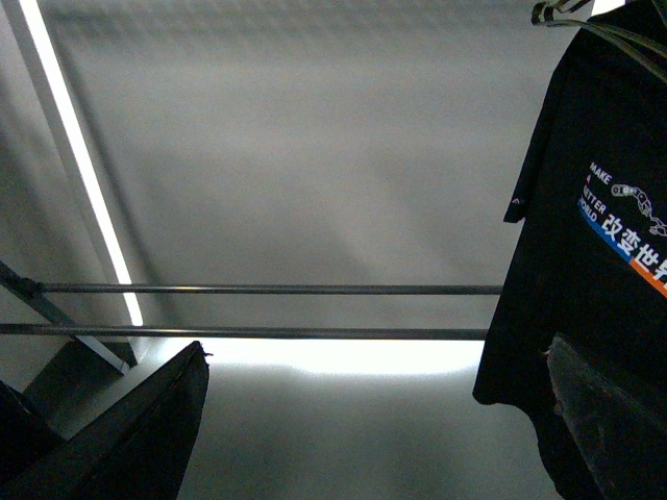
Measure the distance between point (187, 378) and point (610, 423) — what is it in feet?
0.280

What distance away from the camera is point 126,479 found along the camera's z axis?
0.228 ft

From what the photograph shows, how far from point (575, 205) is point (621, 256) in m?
0.100

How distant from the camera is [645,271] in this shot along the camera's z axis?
53.0cm

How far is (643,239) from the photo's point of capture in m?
0.528

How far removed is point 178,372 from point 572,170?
0.656 meters

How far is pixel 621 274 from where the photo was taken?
56.6 cm

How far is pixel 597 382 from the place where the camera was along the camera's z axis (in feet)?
0.267

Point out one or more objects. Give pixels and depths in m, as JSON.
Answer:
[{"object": "black T-shirt", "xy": [594, 156], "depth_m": 0.567}]

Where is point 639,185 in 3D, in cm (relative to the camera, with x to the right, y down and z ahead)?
(38.6, -8.7, 51.9)

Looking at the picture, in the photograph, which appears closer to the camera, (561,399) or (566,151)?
(561,399)

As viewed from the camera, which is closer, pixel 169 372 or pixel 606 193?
pixel 169 372

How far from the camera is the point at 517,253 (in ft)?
2.334

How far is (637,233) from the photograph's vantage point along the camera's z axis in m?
0.535

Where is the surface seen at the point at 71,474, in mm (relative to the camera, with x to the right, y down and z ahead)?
(-39, 33, 62)

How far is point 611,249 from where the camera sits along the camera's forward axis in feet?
1.875

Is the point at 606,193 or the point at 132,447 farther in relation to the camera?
the point at 606,193
